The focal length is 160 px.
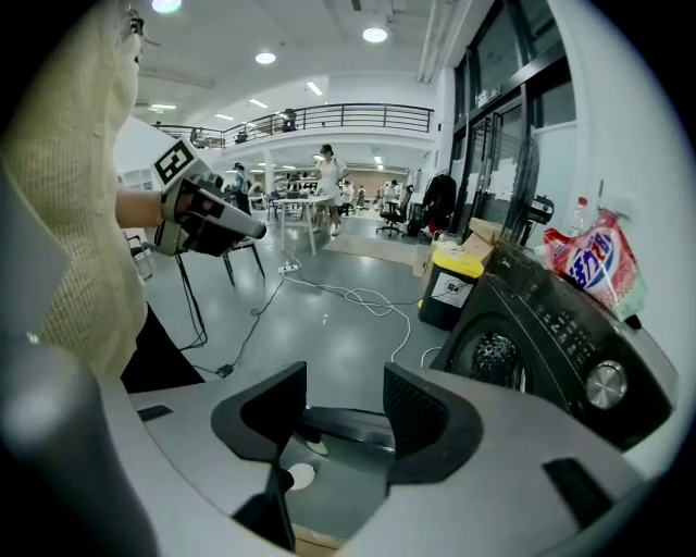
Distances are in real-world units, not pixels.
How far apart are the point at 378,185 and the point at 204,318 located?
6.244 m

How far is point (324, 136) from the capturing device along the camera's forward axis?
162.31 inches

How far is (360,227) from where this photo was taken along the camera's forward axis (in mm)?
4005

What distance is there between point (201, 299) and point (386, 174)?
20.771ft

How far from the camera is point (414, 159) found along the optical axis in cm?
458.7

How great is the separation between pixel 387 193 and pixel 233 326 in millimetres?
5437

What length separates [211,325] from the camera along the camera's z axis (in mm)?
1078

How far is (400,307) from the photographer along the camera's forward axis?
4.718 ft

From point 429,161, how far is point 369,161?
2.173 meters

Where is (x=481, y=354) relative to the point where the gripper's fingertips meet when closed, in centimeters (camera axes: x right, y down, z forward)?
(56.3, 23.5, 41.3)

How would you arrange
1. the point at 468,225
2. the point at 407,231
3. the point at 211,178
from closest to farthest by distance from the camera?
the point at 211,178 → the point at 468,225 → the point at 407,231

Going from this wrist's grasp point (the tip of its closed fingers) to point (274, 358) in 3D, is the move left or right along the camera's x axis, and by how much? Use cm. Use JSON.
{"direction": "left", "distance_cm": 42.9}

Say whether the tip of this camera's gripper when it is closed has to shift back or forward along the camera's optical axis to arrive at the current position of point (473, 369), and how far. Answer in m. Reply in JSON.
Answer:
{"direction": "forward", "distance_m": 0.434}

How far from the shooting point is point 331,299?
4.861ft

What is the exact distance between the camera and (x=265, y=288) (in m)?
1.559

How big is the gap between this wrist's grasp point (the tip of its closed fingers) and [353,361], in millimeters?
958

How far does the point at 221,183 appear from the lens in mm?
210

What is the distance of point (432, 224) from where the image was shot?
2970 millimetres

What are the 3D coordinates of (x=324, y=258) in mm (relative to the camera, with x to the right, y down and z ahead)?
(-276, -348, 2261)

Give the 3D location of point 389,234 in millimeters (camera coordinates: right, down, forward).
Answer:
(1051, -1127, 3618)

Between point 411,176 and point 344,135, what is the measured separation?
2592 millimetres

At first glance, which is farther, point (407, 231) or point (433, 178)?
point (407, 231)

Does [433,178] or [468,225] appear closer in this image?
[468,225]

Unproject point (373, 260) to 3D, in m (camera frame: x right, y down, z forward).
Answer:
(0.416, -0.323, 2.296)

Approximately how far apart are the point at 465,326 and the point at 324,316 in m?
0.992

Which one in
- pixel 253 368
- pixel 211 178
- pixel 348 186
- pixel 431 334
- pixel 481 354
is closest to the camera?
pixel 211 178

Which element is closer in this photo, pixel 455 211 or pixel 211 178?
pixel 211 178
